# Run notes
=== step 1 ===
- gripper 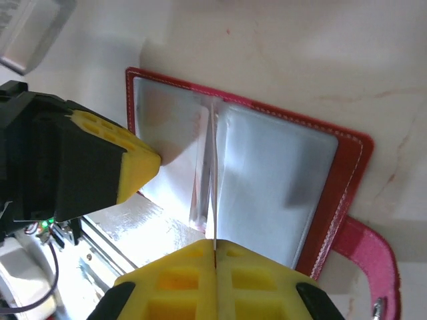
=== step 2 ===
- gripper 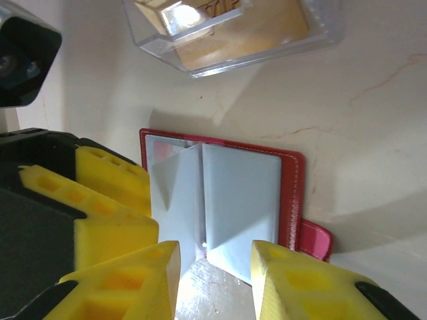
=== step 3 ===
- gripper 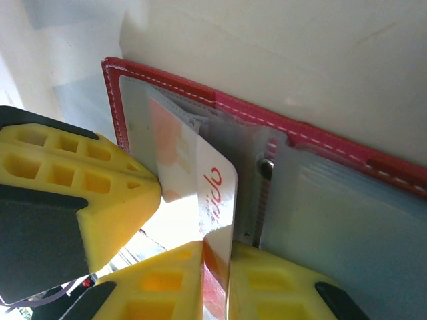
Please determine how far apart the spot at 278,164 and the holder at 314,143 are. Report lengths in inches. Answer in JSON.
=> {"value_in": 0.4}
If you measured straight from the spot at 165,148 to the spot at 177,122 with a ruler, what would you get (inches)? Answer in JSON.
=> {"value_in": 0.6}
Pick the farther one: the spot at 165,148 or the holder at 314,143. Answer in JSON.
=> {"value": "spot at 165,148"}
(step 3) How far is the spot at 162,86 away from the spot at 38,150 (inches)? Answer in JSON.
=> {"value_in": 2.0}
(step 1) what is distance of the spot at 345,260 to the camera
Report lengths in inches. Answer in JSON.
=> {"value_in": 5.0}
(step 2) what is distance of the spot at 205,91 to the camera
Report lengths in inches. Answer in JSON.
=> {"value_in": 7.3}
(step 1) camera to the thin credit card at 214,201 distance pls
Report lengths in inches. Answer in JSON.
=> {"value_in": 6.2}
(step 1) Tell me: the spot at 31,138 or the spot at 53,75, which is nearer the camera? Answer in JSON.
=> {"value": "spot at 31,138"}
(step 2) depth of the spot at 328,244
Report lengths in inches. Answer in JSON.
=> {"value_in": 5.6}
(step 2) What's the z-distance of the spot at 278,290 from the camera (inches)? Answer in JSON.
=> {"value_in": 2.4}
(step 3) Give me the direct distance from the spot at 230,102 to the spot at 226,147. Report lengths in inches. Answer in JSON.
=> {"value_in": 0.5}
